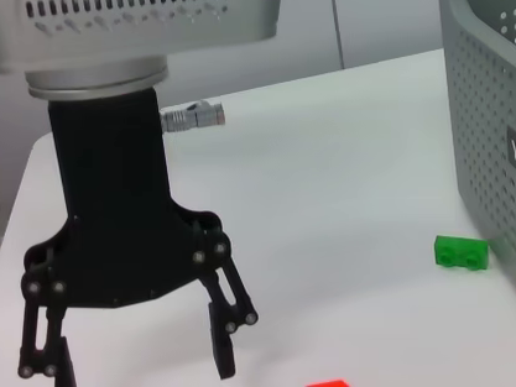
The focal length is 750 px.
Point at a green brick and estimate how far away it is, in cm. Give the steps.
Position in the image: (460, 252)
Endpoints: (434, 250), (487, 255)
Span in pixels = √((487 − 434)² + (255 − 250)²) = 53 px
True span ≈ 3.1 cm
Depth = focal length × true span / span in pixels = 750 × 3.1 / 53 = 43.9 cm
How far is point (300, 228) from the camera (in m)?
0.521
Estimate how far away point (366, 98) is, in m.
0.692
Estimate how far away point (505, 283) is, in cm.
43.8
